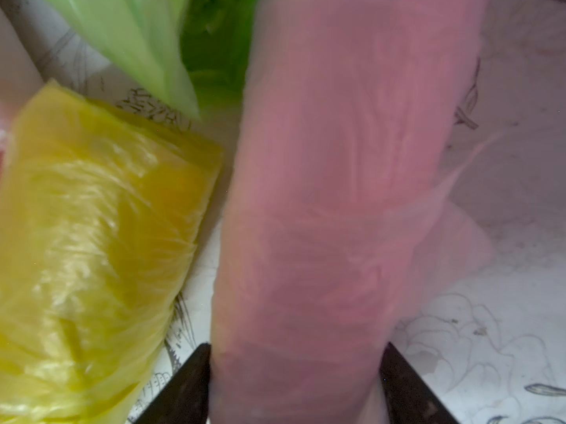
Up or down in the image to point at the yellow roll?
up
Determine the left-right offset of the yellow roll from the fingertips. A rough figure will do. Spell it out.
left six centimetres
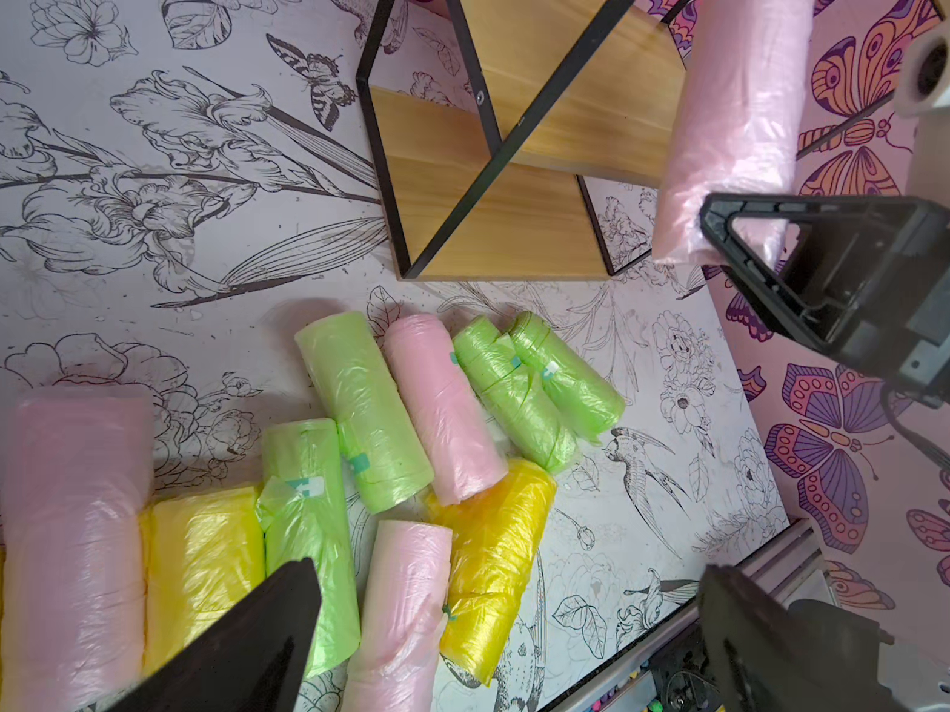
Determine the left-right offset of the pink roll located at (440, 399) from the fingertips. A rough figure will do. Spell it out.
left six centimetres
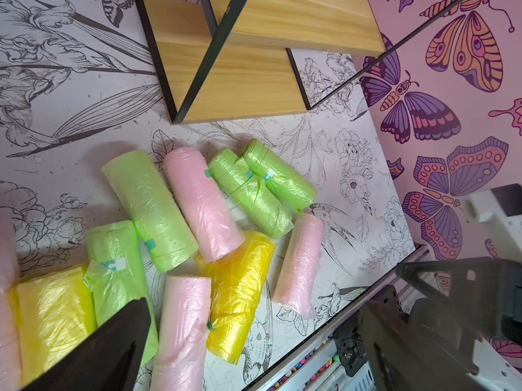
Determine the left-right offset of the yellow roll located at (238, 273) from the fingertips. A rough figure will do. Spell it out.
left two centimetres
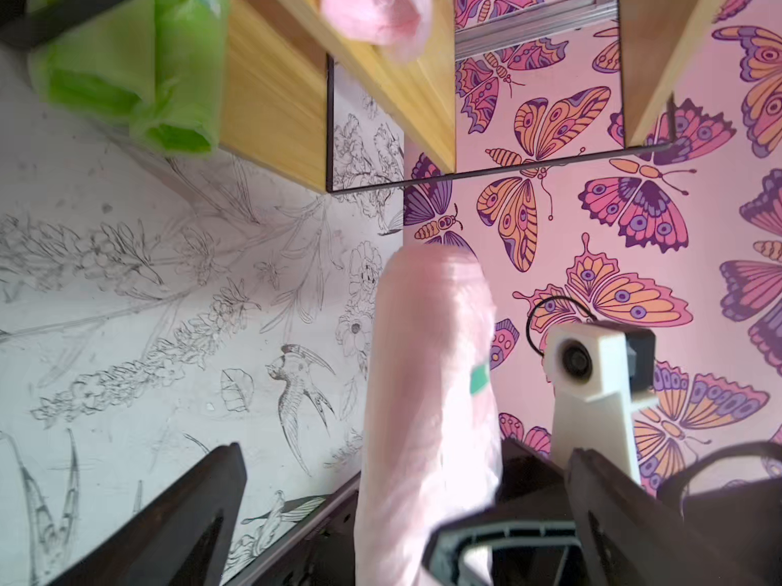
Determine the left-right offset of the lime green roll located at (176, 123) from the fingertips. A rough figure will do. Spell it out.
left fifteen centimetres
